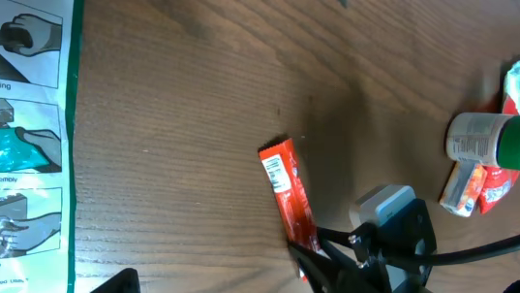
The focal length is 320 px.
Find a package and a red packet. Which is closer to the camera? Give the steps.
Package: at (467, 179), depth ≈ 43.4 cm
Red packet: at (280, 159), depth ≈ 26.7 cm
Comparison: 26.7 < 43.4
Closer to the camera: red packet
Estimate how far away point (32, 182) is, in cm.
17.1
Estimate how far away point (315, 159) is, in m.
0.303
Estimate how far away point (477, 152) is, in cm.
39.0
